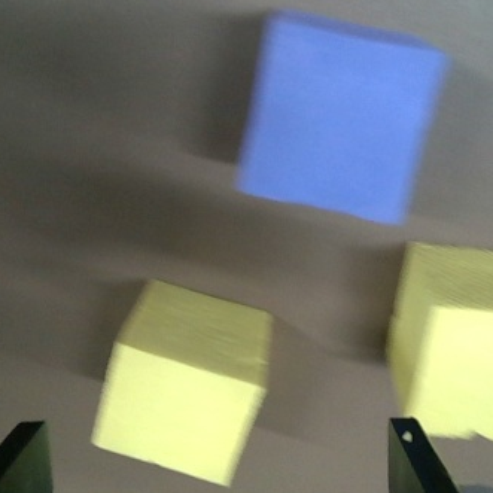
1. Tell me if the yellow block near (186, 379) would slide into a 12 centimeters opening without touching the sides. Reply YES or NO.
YES.
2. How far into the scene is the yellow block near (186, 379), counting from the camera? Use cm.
24.5 centimeters.
